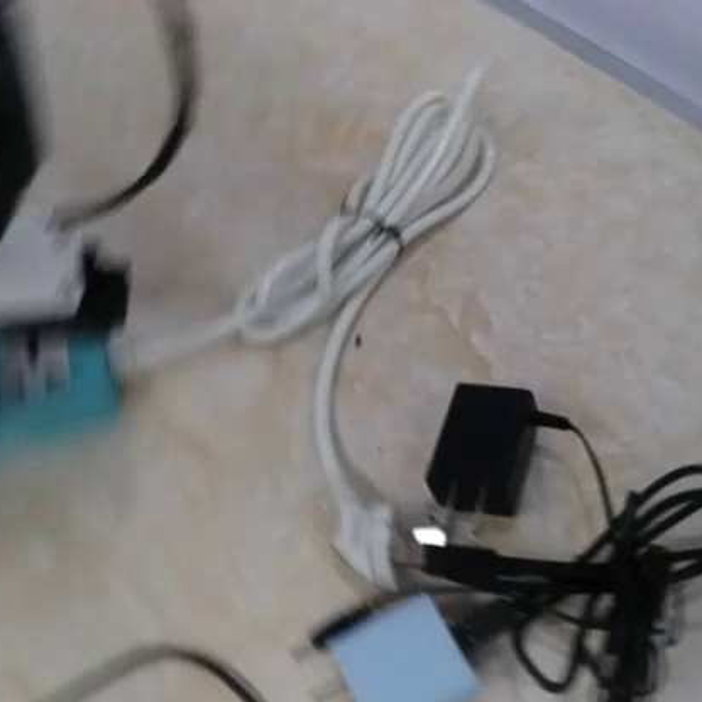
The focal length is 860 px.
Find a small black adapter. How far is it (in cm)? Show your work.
Location: (479, 464)
Opposite edges: (469, 511), (497, 385)
Size in pixels = √((497 − 469)² + (511 − 385)²) = 129 px
Physical size ≈ 5.4 cm
Depth = focal length × physical size ÷ size in pixels = 860 × 5.4 ÷ 129 = 36.0 cm
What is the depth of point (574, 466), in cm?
37.4
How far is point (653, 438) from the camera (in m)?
0.379
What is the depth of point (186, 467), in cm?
38.2
